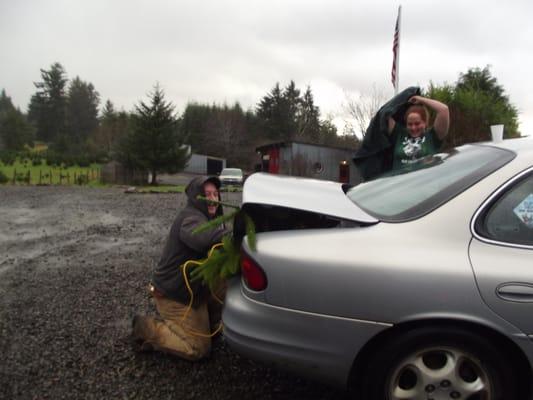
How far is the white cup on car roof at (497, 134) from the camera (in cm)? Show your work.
Edge pixels: (497, 124), (497, 141)
Physical size ≈ 13.4 cm
Apparent size = 141 - 124 = 17 px
Focal length ≈ 390 px
Depth = focal length * physical size / apparent size = 390 * 13.4 / 17 = 307.4 cm
